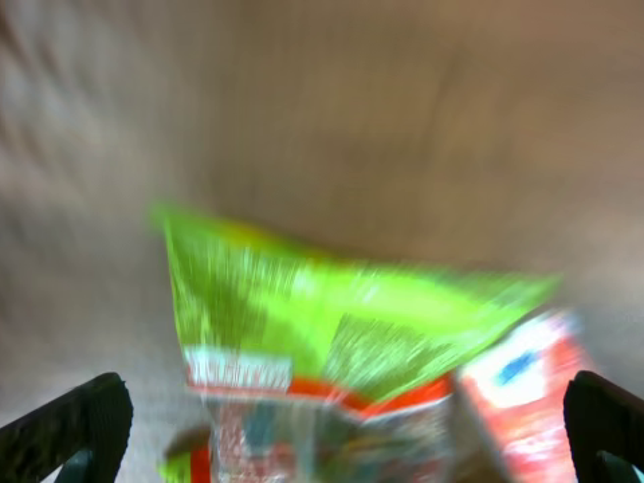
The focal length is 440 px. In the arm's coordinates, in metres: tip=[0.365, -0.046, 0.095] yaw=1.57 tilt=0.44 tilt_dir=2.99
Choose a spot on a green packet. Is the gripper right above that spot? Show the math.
Green packet: at (321, 322)
Where the gripper would land: (333, 320)
Error right in the image ≈ -0.004 m
Error up in the image ≈ -0.001 m
Image right, in the arm's axes = (cos(yaw), sin(yaw)) = (cos(1.57), sin(1.57)) = (0.001, 1.000)
Image up, in the arm's axes = (-sin(yaw), cos(yaw)) = (-1.000, 0.001)
Move = error right * image right + error up * image up = -0.004 * (0.001, 1.000) + (-0.001) * (-1.000, 0.001) = (0.001, -0.004) m
Goal = tip + move = (0.365, -0.046) + (0.001, -0.004) = (0.366, -0.050) m
Length of the move = sqrt(0.001^2 + (-0.004)^2) = 0.004 m
Lined up (within 0.02 m)? 0.004 < 0.02, so yes
